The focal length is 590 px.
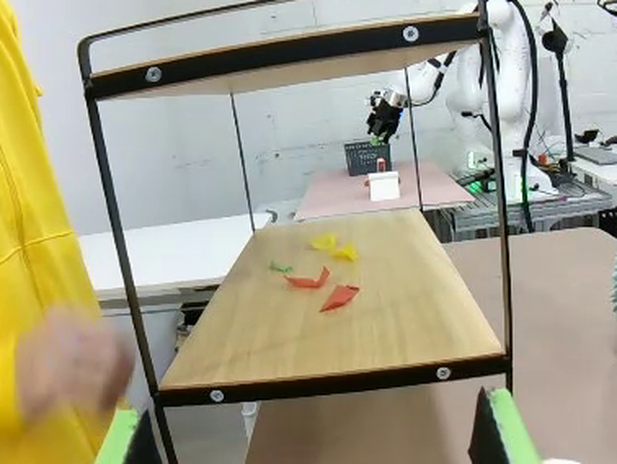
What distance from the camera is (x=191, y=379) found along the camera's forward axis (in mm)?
330

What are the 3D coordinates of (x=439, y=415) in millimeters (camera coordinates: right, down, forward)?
(129, 177, 546)

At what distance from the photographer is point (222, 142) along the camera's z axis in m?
3.664

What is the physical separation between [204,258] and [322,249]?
730mm

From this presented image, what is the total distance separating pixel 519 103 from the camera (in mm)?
1915

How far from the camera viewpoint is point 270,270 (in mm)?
527

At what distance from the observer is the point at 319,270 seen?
508mm

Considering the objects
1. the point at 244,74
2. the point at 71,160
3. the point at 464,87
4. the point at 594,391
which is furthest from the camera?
the point at 464,87

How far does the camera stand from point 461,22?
270 mm

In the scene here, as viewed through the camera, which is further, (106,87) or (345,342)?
(345,342)

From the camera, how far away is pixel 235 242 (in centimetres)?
137.7

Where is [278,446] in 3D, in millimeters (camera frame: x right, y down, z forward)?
(-26, 201, 529)

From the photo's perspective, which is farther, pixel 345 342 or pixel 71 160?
pixel 71 160

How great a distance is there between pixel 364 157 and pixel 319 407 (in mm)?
2053

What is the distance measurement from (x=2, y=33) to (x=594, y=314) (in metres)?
0.775

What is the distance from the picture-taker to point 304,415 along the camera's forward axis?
58.1cm

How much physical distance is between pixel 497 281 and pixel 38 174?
2.154 feet

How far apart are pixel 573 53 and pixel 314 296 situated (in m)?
3.798

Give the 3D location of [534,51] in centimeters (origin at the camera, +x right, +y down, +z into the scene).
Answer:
(78.6, -61.8, 188.1)

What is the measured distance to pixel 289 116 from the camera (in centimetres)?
364.3

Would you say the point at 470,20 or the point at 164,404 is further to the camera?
the point at 164,404

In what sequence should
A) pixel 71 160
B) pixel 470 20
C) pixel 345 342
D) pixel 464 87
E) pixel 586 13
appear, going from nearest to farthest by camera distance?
pixel 470 20, pixel 345 342, pixel 71 160, pixel 464 87, pixel 586 13

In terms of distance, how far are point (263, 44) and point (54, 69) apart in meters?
2.061
